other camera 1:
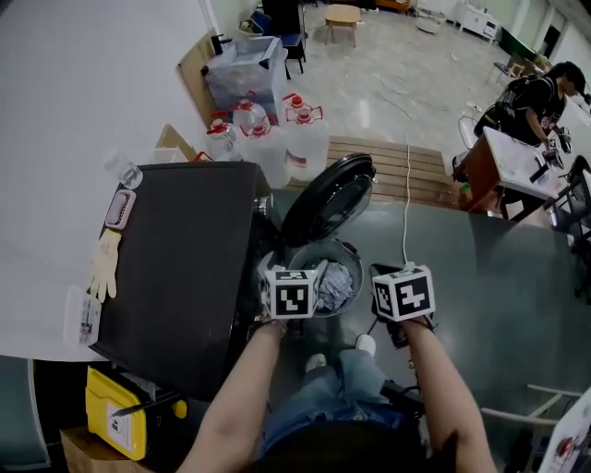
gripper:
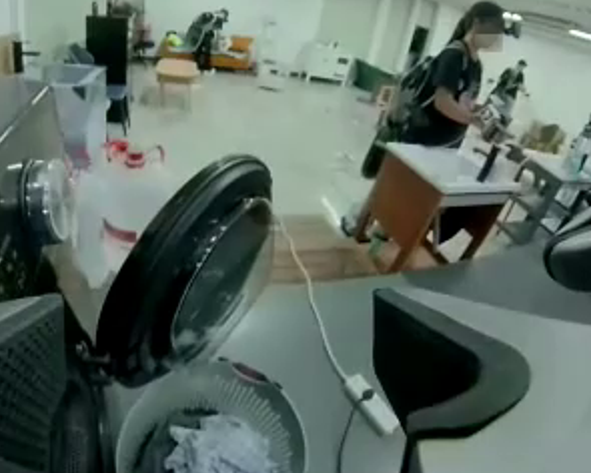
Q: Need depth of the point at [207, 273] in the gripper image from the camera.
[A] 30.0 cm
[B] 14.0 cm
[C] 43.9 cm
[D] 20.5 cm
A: C
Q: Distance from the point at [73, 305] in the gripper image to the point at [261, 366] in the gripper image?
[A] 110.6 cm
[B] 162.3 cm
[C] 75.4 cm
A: C
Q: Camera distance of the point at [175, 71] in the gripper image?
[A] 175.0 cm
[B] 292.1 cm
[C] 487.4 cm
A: B
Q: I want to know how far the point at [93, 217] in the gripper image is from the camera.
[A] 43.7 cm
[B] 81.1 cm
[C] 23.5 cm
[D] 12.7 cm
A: B
